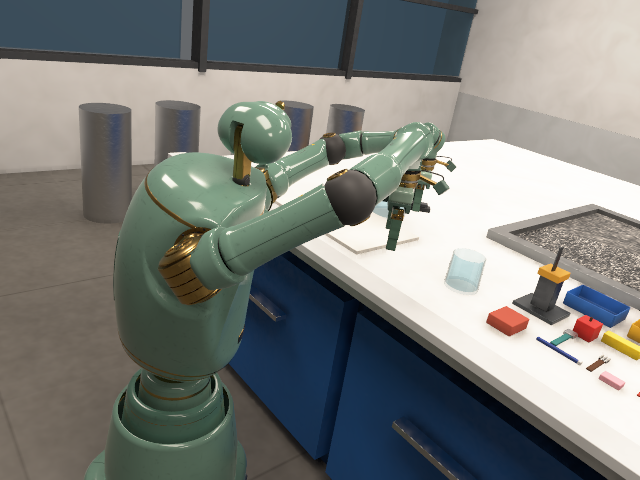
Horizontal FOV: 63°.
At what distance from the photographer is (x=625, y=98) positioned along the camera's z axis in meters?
5.638

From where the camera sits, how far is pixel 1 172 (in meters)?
4.113

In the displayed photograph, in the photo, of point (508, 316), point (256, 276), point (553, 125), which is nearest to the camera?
point (508, 316)

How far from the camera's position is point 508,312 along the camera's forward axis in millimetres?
1337

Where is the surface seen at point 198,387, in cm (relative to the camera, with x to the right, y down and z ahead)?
(-30.5, 37.0, 131.3)

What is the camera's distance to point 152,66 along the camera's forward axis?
4509 mm

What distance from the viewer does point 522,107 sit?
21.506 ft

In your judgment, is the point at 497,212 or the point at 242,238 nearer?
the point at 242,238

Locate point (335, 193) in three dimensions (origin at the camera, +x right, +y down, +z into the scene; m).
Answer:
(0.025, -0.074, 0.838)

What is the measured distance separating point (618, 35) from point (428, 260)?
537.8 centimetres

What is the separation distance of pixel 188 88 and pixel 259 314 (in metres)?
3.384

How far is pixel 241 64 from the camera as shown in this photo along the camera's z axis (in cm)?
507.8

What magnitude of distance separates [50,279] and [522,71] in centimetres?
585.9

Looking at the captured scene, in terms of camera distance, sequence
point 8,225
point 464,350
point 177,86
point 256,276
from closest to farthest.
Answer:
point 464,350, point 256,276, point 8,225, point 177,86

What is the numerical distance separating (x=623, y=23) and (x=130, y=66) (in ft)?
16.437

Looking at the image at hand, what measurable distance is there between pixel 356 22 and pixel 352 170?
17.302ft

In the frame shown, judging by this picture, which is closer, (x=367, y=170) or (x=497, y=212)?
(x=367, y=170)

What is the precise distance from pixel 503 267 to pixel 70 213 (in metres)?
3.055

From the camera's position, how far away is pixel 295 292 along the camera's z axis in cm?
180.0

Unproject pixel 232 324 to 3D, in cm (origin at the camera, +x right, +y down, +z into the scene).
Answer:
(-19.8, 19.1, 118.6)

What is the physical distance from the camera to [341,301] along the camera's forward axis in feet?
5.290

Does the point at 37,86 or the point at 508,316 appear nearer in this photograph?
the point at 508,316

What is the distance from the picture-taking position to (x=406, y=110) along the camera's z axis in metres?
6.732
